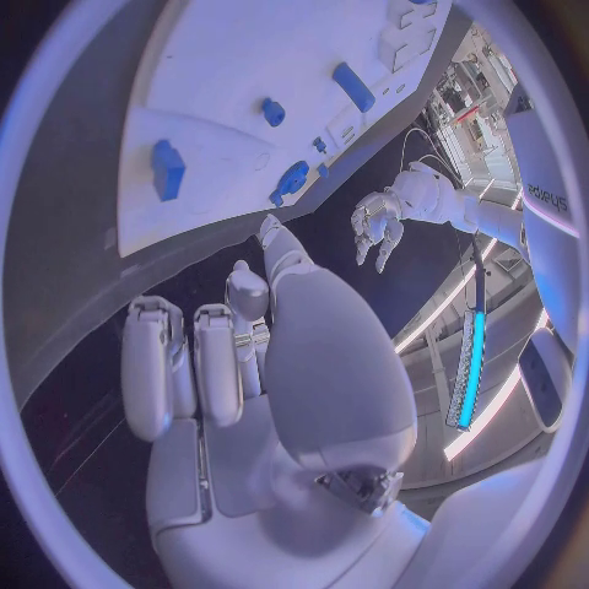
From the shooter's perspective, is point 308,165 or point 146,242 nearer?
point 146,242

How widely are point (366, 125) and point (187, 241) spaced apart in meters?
0.367

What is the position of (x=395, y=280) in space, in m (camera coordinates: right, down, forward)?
(0.841, -0.087, 1.160)

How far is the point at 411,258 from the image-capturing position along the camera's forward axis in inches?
43.42

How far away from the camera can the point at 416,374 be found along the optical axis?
7.680 feet

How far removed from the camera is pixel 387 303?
1215mm

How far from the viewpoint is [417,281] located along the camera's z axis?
115.1 centimetres

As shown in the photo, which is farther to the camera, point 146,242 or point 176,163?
point 146,242

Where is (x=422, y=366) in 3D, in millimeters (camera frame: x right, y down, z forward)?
(2425, 1055, 2346)

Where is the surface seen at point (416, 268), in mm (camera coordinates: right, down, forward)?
(1039, -170, 1122)

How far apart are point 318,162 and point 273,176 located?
0.125 meters

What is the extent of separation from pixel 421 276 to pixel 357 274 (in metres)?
0.609

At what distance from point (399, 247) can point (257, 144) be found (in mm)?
1293

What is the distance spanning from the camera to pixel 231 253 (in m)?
0.390

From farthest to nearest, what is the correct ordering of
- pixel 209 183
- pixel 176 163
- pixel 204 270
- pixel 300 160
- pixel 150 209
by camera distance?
pixel 204 270 → pixel 300 160 → pixel 209 183 → pixel 150 209 → pixel 176 163

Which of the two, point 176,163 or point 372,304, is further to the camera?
point 372,304

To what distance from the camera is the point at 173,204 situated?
121 mm

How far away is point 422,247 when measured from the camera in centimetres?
107.0

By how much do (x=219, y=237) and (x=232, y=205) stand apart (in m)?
0.082

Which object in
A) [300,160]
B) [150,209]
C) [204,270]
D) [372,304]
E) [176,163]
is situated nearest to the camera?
[176,163]

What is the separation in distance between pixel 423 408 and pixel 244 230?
3245 mm

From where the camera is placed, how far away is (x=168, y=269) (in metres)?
0.218

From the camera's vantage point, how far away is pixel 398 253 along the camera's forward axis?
109.9 cm
